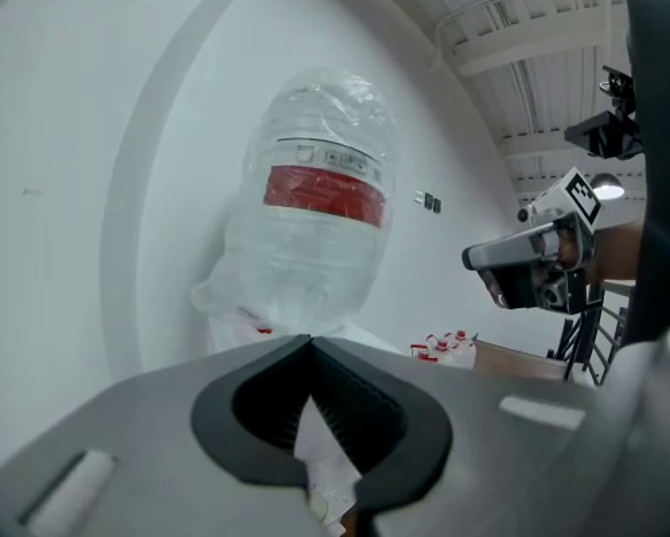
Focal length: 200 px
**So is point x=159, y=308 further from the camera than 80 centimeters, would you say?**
no

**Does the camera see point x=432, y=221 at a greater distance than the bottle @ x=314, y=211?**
yes

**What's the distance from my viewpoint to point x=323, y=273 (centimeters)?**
Approximately 26.5 centimeters.

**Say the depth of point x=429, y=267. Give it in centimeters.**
Somewhere near 127.0 centimeters.

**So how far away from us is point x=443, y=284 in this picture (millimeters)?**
1422 millimeters.

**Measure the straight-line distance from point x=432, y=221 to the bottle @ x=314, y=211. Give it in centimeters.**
Looks like 120.6 centimeters.

